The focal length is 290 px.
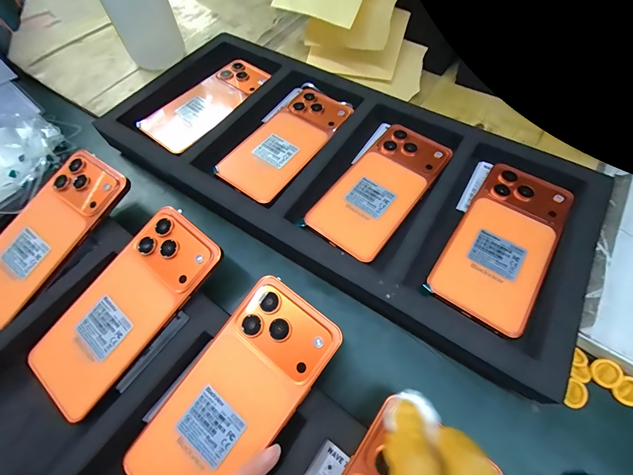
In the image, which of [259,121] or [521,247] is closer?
[521,247]

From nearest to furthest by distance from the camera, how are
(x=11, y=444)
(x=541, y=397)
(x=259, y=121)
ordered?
(x=541, y=397), (x=11, y=444), (x=259, y=121)

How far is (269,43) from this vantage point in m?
0.449

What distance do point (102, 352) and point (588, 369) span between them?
378 millimetres

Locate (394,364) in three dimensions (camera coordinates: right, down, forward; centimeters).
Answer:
(6.4, 10.4, 24.0)

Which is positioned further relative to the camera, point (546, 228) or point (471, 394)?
point (546, 228)

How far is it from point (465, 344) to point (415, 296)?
0.149ft

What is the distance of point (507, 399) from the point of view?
228 mm

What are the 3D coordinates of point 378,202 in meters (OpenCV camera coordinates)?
(0.059, -0.033, 0.277)

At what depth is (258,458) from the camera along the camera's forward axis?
179mm

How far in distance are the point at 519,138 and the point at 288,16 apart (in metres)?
0.389

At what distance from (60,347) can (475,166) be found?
41.5 centimetres

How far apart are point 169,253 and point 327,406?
17.1 centimetres

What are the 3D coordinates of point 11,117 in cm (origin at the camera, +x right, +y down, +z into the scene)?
(-39.7, -15.6, 38.0)

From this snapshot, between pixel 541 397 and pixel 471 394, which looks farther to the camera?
pixel 471 394

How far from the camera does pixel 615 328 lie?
230 millimetres

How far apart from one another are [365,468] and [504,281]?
172mm

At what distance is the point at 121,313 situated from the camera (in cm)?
23.6

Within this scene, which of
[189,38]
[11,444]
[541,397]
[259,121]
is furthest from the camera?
[189,38]

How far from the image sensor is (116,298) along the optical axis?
24.1cm

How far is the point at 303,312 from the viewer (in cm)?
20.8

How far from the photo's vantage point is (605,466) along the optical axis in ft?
0.688

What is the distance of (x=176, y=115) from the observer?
0.355m
